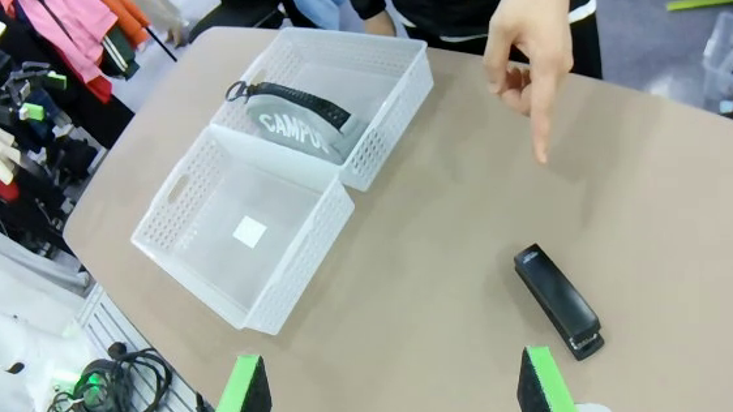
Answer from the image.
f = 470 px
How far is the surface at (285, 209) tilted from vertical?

Approximately 89°

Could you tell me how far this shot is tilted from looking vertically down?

Approximately 38°

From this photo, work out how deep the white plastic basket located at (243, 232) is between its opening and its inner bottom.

Approximately 7 cm

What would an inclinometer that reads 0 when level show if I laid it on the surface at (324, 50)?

Approximately 79°

